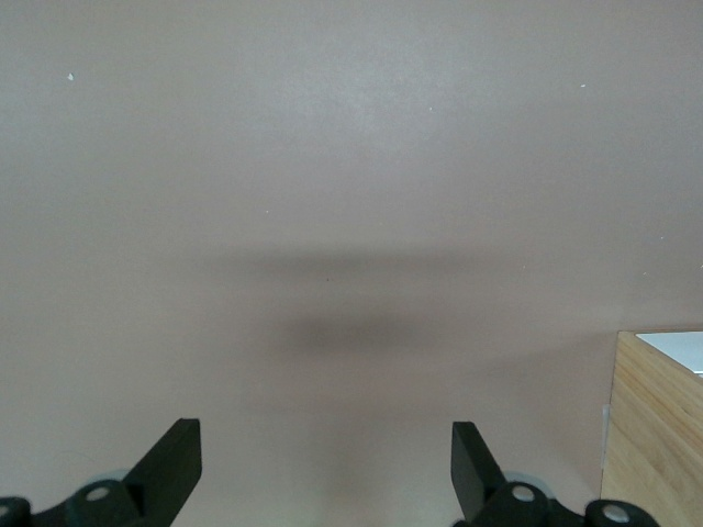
Where along the depth axis is the surface at [270, 265], counting from the camera, in millimeters? Answer in a sentence.
Answer: It's 514 mm away.
is the surface at [279, 159] nearer to camera compared to the surface at [253, 396]
Answer: yes
Tell me how far it is between the surface at [23, 237] and the surface at [616, 332]. Give it in millimeters. Answer in a sentence.
Answer: It comes to 737 mm.
How far is the surface at [23, 237] from me, looking through this camera, in millimeters? Answer in a sentence.
Answer: The depth is 512 mm.
please estimate depth for the surface at [616, 332]
Give it in millimeters. Tell me briefly.
Answer: Depth: 525 mm.
Can you measure the surface at [257, 79] to the surface at [270, 265], in millimeters? Tell me briefly.
Answer: Roughly 209 mm in a straight line.
Depth of the surface at [508, 101] from the viewer, in millimeters? Tell me briefly.
Answer: Approximately 463 mm.
